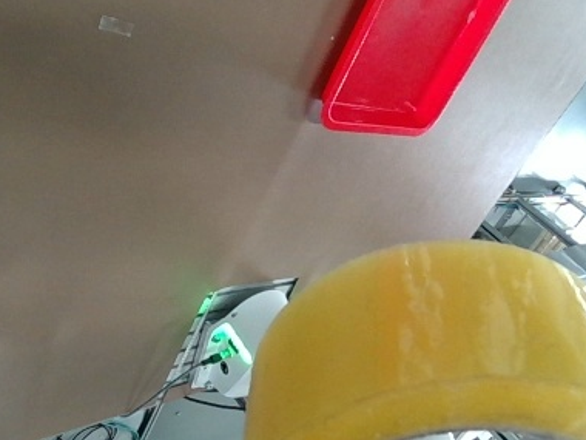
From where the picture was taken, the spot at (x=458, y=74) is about 37 inches away.
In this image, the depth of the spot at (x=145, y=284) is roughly 32 inches.
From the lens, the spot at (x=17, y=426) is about 33 inches away.
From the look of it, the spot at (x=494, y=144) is 49 inches from the camera.
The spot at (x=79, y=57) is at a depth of 22 inches.
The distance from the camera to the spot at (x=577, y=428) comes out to 4 inches.
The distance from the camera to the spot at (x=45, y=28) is 20 inches.
